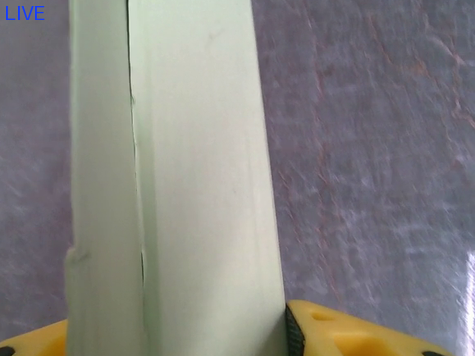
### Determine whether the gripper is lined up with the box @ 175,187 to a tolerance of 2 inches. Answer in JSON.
{"estimate": true}

